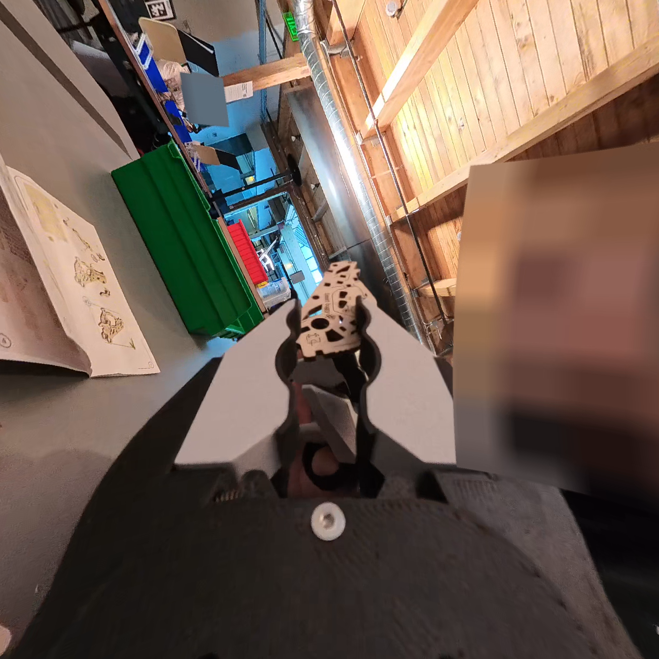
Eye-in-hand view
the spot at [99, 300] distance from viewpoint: 228 mm
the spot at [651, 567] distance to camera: 178 mm
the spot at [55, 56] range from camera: 416 mm
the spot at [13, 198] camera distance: 144 mm
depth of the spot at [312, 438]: 166 mm
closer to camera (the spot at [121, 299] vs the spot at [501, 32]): the spot at [121, 299]
